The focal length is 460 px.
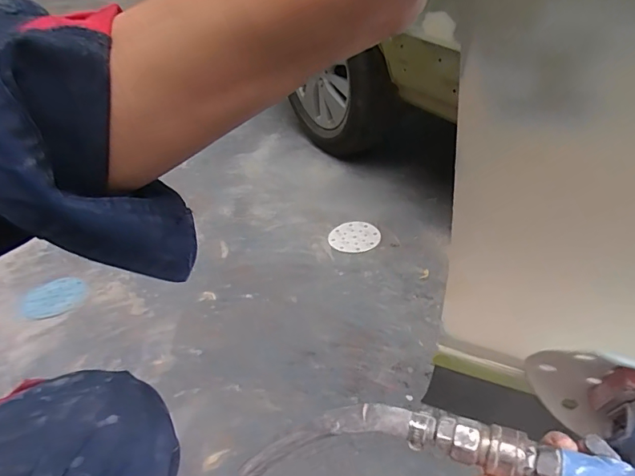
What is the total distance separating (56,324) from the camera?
3.752ft

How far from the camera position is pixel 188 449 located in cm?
83.6

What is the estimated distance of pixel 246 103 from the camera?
0.734 ft

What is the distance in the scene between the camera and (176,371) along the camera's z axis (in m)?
0.99

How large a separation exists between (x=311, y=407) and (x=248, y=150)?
3.968 feet

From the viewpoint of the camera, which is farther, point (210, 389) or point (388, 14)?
point (210, 389)

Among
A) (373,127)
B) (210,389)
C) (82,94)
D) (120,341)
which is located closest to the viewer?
(82,94)

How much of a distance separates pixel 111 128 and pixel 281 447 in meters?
0.22

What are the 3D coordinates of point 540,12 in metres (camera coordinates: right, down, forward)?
(0.091, -0.092, 0.181)

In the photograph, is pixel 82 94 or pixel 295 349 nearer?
pixel 82 94

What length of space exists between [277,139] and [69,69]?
1701 millimetres

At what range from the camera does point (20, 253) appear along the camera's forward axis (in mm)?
1337

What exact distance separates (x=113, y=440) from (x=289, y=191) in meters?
1.14

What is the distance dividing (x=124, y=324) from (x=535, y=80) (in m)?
1.11

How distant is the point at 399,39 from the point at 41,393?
1022 mm

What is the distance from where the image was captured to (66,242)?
0.23 m

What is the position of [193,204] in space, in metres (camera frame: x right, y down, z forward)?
(-0.384, -0.104, 1.476)

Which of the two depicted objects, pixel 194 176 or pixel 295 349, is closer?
pixel 295 349

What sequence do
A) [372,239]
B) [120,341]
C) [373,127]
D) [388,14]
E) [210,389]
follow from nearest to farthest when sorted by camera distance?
[388,14] → [210,389] → [120,341] → [372,239] → [373,127]

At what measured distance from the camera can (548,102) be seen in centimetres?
20.2

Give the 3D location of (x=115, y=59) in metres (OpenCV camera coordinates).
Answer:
(-0.089, -0.079, 0.212)

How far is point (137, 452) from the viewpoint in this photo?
17.93 inches

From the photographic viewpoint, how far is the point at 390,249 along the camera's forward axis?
124.9 centimetres
